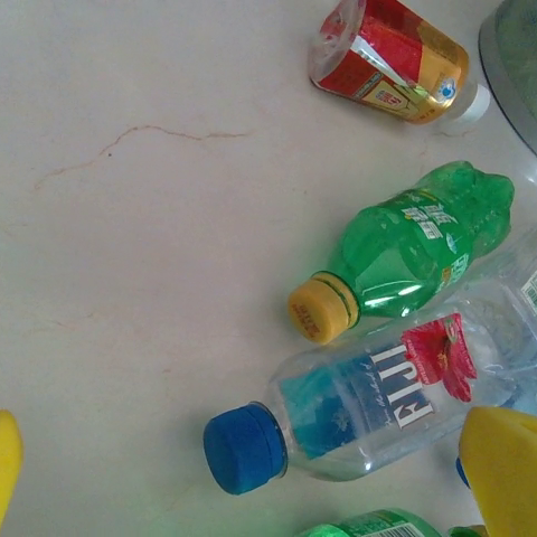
Starting a slow downward pan at the top of the picture, which would a viewer see before the other: the red-and-gold bottle @ 394,62 or the green bottle @ 411,246?
the red-and-gold bottle
Which wording, farther from or closer to, turns 'the blue-capped Fiji bottle @ 366,408 is ___ the lens than the red-and-gold bottle @ 394,62' into a correct statement?
closer to
Is the gripper's left side, from the camera's view, the side facing the blue-capped Fiji bottle @ 366,408?
no
